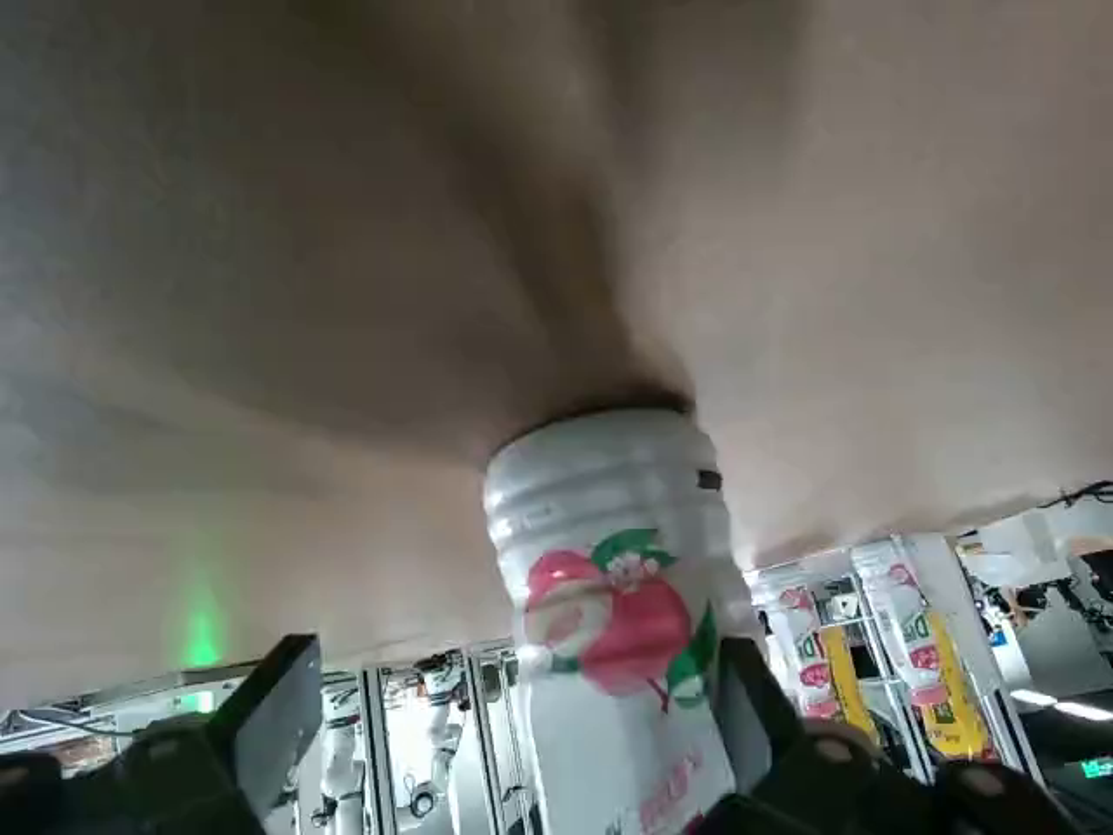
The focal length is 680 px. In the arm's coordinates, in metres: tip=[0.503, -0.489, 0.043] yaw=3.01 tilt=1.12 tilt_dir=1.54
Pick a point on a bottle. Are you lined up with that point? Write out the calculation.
Bottle: at (609, 529)
Where the gripper would land if lowered straight down: (523, 645)
Error right in the picture ~ 0.025 m
Error up in the picture ~ 0.009 m
Picture right, in the arm's axes = (cos(yaw), sin(yaw)) = (cos(3.01), sin(3.01)) = (-0.991, 0.131)
Picture up, in the arm's axes = (-sin(yaw), cos(yaw)) = (-0.131, -0.991)
Move = error right * picture right + error up * picture up = 0.025 * (-0.991, 0.131) + 0.009 * (-0.131, -0.991) = (-0.026, -0.006) m
Target = tip + move = (0.503, -0.489) + (-0.026, -0.006) = (0.477, -0.495) m
Distance to move = sqrt((-0.026)**2 + (-0.006)**2) = 0.027 m
Lined up (within 0.02 m)? 0.027 >= 0.02, so no
